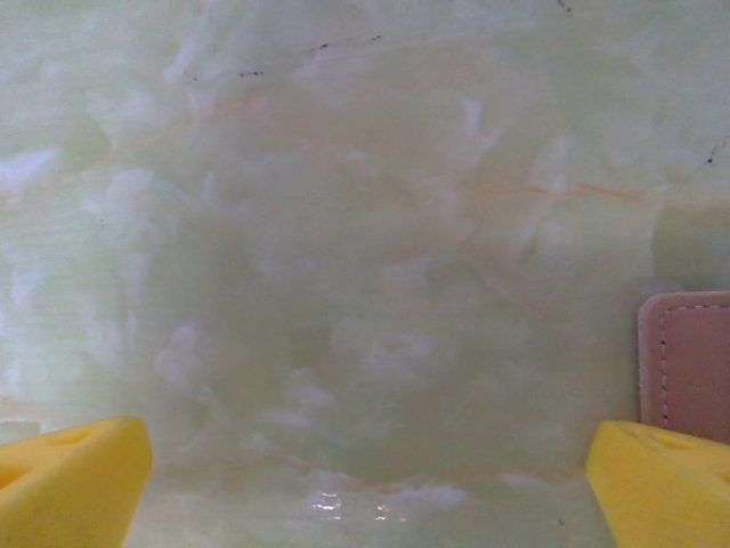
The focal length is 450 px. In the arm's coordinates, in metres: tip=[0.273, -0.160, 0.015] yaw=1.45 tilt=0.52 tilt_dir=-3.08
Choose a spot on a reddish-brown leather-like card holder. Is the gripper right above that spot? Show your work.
Reddish-brown leather-like card holder: at (682, 325)
Where the gripper would land: (371, 408)
Gap right in the image ≈ 0.063 m
Gap up in the image ≈ 0.020 m
Image right, in the arm's axes = (cos(yaw), sin(yaw)) = (cos(1.45), sin(1.45)) = (0.121, 0.993)
Image up, in the arm's axes = (-sin(yaw), cos(yaw)) = (-0.993, 0.121)
Move = gap right · image right + gap up · image up = 0.063 · (0.121, 0.993) + 0.020 · (-0.993, 0.121) = (-0.012, 0.065) m
Goal = tip + move = (0.273, -0.160) + (-0.012, 0.065) = (0.261, -0.095) m
Distance to move = √((-0.012)² + 0.065²) = 0.066 m
Lined up (within 0.02 m)? 0.066 ≥ 0.02, so no
